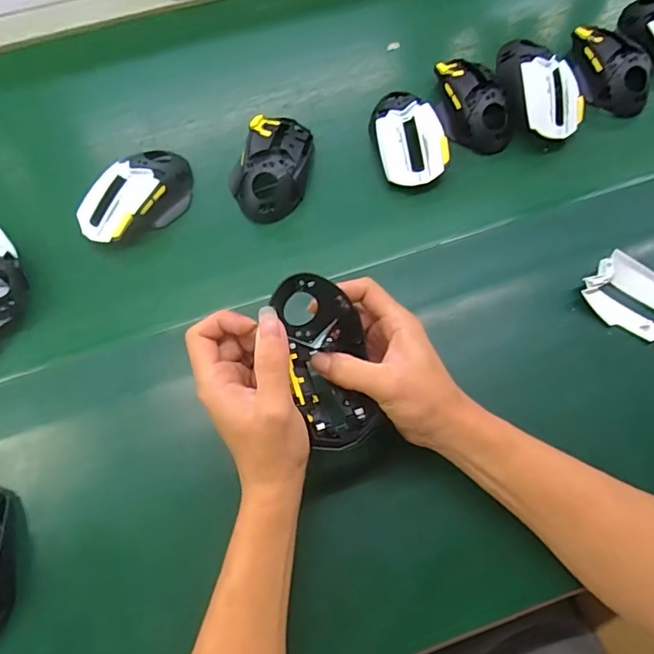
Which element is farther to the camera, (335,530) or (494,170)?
(494,170)

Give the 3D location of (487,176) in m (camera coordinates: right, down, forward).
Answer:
(0.163, -0.153, 0.519)

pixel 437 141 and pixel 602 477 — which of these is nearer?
pixel 602 477

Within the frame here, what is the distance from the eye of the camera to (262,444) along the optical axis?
31.8 cm

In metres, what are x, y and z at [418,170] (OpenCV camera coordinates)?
(0.088, -0.151, 0.492)

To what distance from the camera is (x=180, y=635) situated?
1.243 ft

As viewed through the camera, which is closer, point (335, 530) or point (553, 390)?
point (335, 530)

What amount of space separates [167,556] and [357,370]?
0.703 feet

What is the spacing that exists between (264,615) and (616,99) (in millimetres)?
576

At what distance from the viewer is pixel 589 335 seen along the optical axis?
1.469 feet

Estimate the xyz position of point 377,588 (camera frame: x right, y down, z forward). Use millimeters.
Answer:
(38, 200, 392)

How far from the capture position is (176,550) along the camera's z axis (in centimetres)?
40.0

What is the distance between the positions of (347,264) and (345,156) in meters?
0.109

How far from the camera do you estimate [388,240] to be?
53.3 centimetres

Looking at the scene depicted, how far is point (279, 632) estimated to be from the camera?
33.2 centimetres

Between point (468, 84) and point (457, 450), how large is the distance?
37.3 centimetres

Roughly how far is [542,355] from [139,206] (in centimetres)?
38.9

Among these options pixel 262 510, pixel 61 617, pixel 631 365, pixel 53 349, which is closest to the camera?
pixel 262 510

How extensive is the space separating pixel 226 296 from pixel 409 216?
0.681 ft

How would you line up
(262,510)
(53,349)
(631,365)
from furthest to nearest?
(53,349), (631,365), (262,510)

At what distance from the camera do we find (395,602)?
1.284 feet

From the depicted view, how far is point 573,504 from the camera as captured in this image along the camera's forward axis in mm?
343

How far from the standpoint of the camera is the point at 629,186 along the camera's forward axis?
1.614ft
